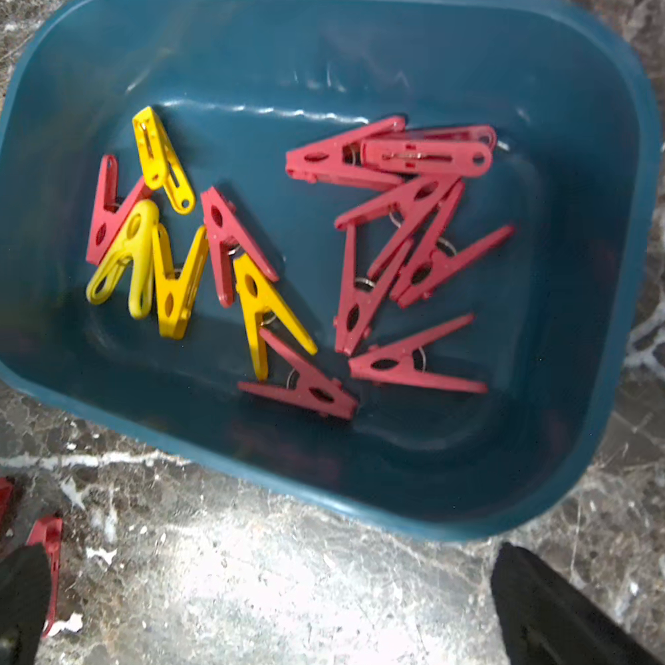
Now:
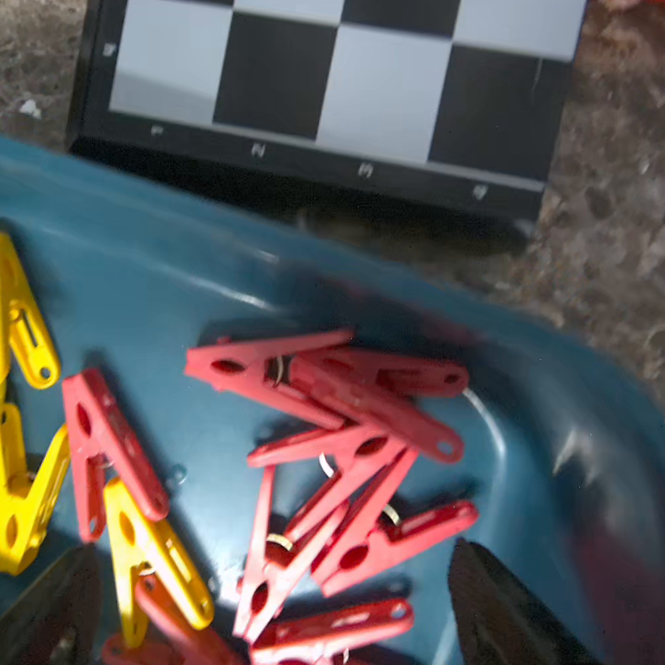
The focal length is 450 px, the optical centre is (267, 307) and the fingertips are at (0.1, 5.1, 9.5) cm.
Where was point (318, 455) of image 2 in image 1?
[387, 212]
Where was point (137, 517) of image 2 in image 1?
[259, 277]
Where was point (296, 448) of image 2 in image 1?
[369, 204]
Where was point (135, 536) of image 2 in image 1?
[258, 292]
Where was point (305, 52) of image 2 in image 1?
out of view
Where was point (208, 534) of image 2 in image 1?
[311, 298]
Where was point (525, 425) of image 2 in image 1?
[543, 161]
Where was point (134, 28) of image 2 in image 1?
out of view
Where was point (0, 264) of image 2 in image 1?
[156, 126]
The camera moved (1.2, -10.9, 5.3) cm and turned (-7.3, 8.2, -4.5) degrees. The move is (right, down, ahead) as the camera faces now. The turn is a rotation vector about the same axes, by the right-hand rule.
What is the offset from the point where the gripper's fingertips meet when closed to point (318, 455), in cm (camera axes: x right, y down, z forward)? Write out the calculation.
Match in image 1: (387, 212)
Lens distortion: small
Without the rotation = (387, 212) rotated by (7.3, -8.2, 4.5) degrees = (332, 161)
Disparity in y = 161 - 455 = -294 px
Pixels from centre = 161 - 307 = -146 px
Depth = (focal length * move down - pixels from centre * move ahead) / disparity = (450 * (-10.9) - (-146) * 5.3) / (-294) = (-4905 - (-773.8)) / (-294) = -4131.2 / (-294) = 14.1 cm
Right of the camera: about 1.6 cm
Down from the camera: about 4.3 cm
Offset = (right, down, depth) - fingertips = (1.6, 4.3, 14.1) - (0.1, 5.1, 9.5) = (1.5, -0.8, 4.6) cm
If I closed now, would that point be between the fingertips? no
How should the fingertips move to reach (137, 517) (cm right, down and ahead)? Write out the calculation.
Match in image 1: (259, 277)
Lens distortion: small
Without the rotation = (259, 277) rotated by (7.3, -8.2, 4.5) degrees = (198, 215)
Disparity in y = 215 - 517 = -302 px
Pixels from centre = 215 - 307 = -92 px
Depth = (focal length * move down - pixels from centre * move ahead) / disparity = (450 * (-10.9) - (-92) * 5.3) / (-302) = (-4905 - (-487.6)) / (-302) = -4417.4 / (-302) = 14.6 cm
Right of the camera: about -4.2 cm
Down from the camera: about 6.3 cm
Offset = (right, down, depth) - fingertips = (-4.2, 6.3, 14.6) - (0.1, 5.1, 9.5) = (-4.3, 1.2, 5.1) cm
If I closed now, would that point be between the fingertips? no
